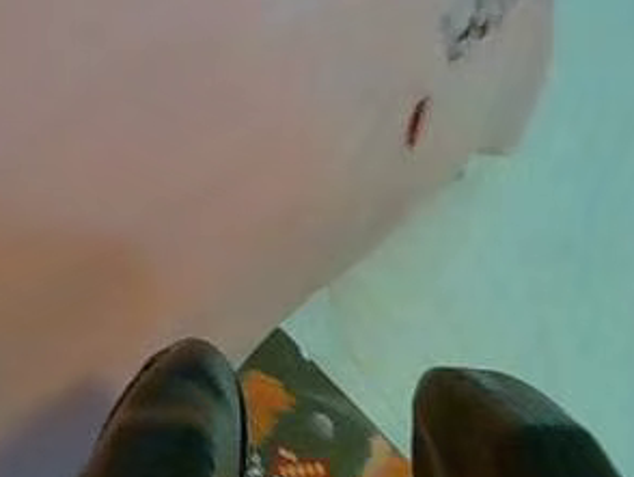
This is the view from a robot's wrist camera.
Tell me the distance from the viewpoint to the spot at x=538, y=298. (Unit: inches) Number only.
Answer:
14.3
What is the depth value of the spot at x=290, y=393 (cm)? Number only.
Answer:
25.5
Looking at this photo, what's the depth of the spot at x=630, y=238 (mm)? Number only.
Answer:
436
